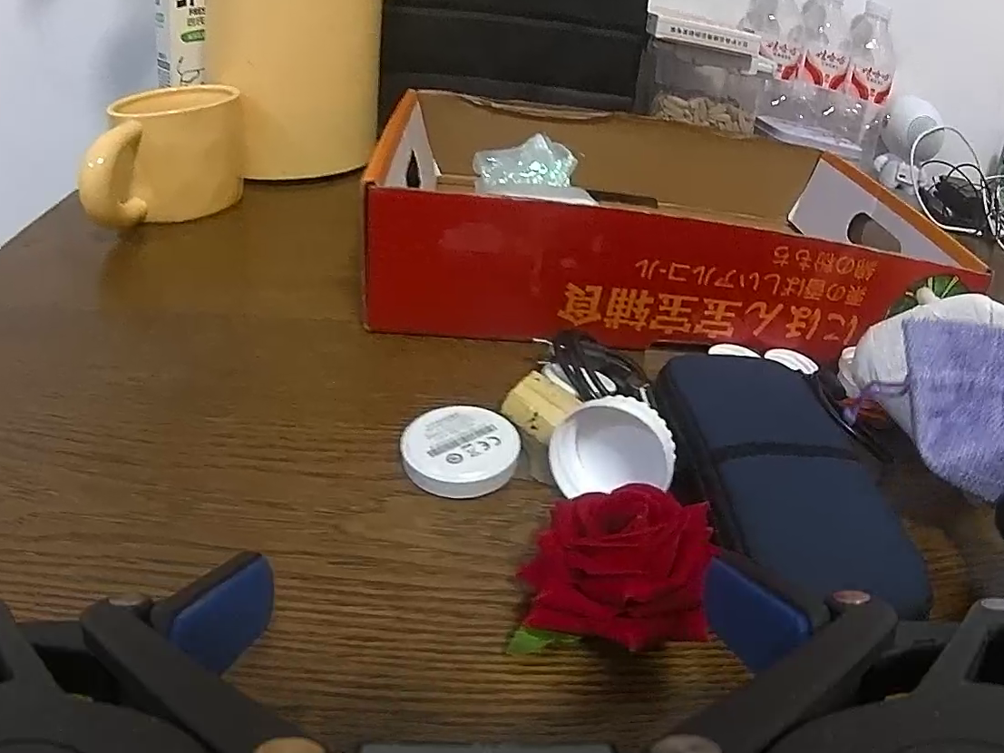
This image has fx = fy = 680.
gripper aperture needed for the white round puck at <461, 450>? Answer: 4.1 cm
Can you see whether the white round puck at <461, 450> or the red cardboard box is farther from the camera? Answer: the red cardboard box
